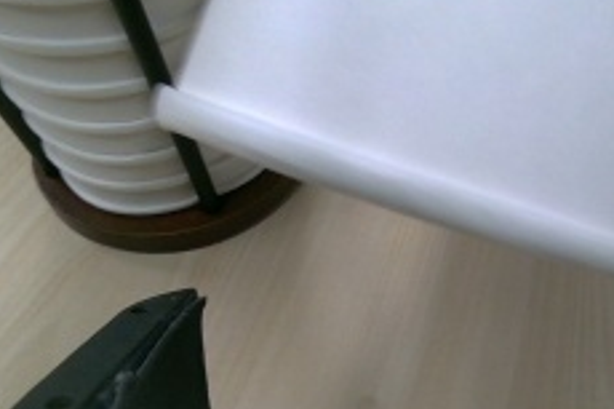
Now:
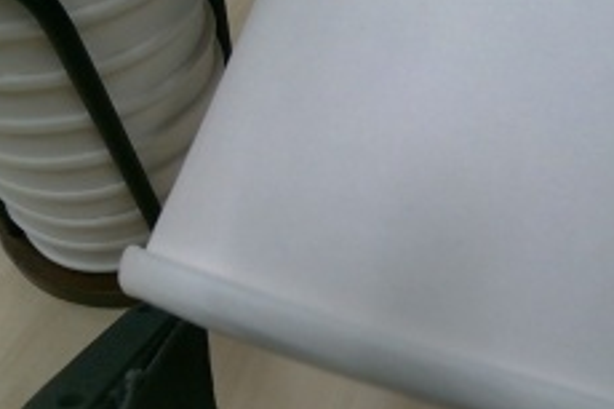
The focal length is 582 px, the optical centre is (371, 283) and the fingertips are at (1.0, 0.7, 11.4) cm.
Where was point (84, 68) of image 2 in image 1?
out of view
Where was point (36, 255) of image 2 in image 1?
[71, 196]
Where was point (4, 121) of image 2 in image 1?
[38, 41]
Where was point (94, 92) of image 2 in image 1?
[131, 6]
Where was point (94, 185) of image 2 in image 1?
[131, 117]
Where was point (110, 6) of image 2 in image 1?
out of view
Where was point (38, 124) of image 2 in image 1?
[74, 45]
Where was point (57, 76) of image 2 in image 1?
out of view
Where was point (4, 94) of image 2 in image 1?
[38, 10]
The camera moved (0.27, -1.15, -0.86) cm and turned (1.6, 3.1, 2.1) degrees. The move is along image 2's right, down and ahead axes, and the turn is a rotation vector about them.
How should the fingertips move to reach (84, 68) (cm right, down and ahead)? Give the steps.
Same point in image 1: out of view, so can't triangulate
Depth ≈ 13.7 cm
Right of the camera = (x - centre x) * depth / focal length = (84 - 371) * 13.7 / 582 = -6.8 cm
Down from the camera = (y - centre y) * depth / focal length = (68 - 283) * 13.7 / 582 = -5.1 cm
From the fingertips = (right, down, depth) - fingertips = (-6.8, -5.1, 13.7) - (1.0, 0.7, 11.4) = (-7.8, -5.8, 2.3) cm
Between the fingers? no
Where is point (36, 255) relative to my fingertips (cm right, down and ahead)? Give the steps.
Same point in image 1: (71, 196)
Lens distortion: small
With the camera's turn undone = (71, 196) rotated by (-1.6, -3.1, -2.1) degrees = (28, 222)
Parallax in y = 222 - 255 = -33 px
Pixels from centre = 222 - 283 = -61 px
Depth = (focal length * move down - pixels from centre * move ahead) / parallax = (582 * (-1.15) - (-61) * (-0.86)) / (-33) = (-669.3 - 52.46) / (-33) = -721.76 / (-33) = 21.9 cm
Right of the camera ≈ -12.8 cm
Down from the camera ≈ -1.1 cm
From the fingertips = (right, down, depth) - fingertips = (-12.8, -1.1, 21.9) - (1.0, 0.7, 11.4) = (-13.8, -1.8, 10.5) cm
Between the fingers? no
